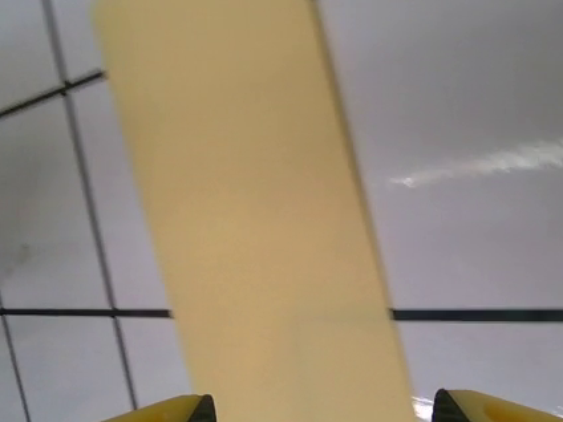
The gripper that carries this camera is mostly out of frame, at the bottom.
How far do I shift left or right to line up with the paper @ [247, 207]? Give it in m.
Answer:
It's 0.025 metres left.
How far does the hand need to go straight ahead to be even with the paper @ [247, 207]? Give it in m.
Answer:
Approx. 0.098 metres.
